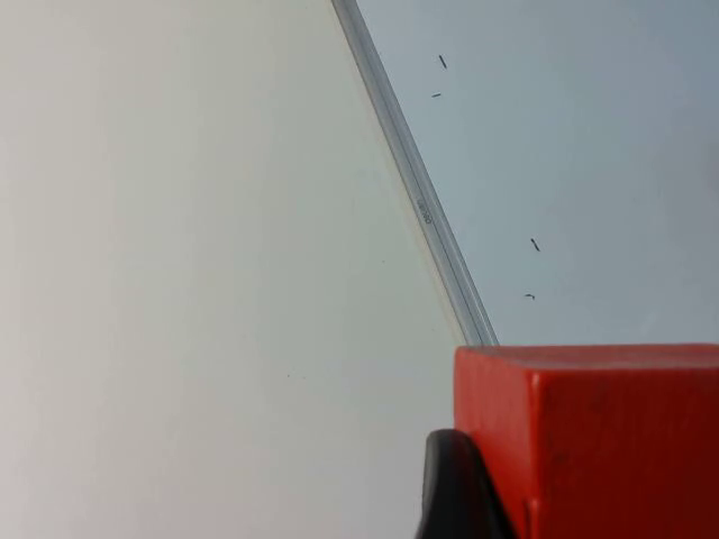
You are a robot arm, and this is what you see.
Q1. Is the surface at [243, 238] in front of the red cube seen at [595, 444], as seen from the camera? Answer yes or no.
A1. No.

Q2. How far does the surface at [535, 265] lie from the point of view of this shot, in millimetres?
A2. 474

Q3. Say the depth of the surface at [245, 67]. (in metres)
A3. 0.559

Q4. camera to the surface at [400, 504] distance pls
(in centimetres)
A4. 39.1

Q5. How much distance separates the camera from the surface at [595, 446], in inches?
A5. 3.7

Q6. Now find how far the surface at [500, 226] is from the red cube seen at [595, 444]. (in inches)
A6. 16.0

